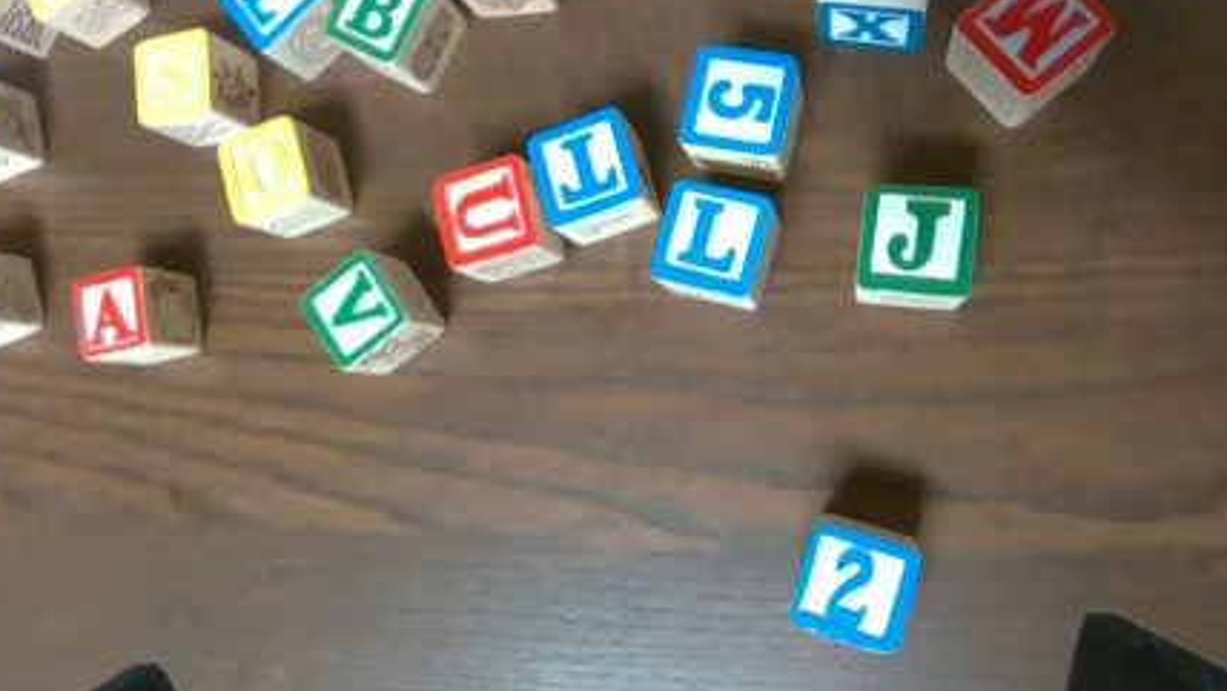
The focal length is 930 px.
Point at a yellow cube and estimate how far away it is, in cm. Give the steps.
Location: (282, 159)
Edge pixels: (230, 196), (341, 159)
Span in the image = √((341 − 230)² + (196 − 159)²) = 117 px
True span ≈ 4.0 cm
Depth = focal length × true span ÷ span in the image = 930 × 4.0 ÷ 117 = 31.8 cm
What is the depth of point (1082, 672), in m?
0.093
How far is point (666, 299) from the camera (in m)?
0.303
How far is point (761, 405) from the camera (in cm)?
29.3
